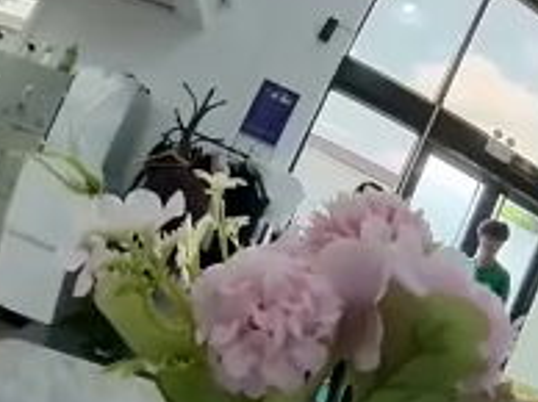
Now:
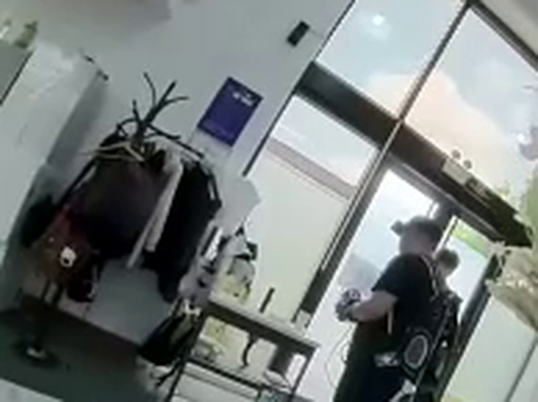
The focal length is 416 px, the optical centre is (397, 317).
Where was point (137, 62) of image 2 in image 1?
[176, 74]
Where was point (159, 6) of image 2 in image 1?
[192, 19]
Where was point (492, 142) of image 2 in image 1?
[536, 118]
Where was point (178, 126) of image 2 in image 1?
[221, 130]
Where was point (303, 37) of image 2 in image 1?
[334, 32]
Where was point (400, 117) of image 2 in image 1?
[438, 102]
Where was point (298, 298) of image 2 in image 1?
hidden
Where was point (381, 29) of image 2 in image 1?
[412, 16]
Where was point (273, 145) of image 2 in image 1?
[315, 141]
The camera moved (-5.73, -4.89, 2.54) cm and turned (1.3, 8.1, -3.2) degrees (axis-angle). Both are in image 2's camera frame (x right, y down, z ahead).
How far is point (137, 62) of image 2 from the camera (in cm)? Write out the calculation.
Match in image 1: (176, 74)
Lens distortion: too large to triangulate
Estimated depth ≈ 243.4 cm
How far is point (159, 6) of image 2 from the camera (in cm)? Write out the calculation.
Match in image 1: (192, 19)
Lens distortion: too large to triangulate
Estimated depth ≈ 236.4 cm
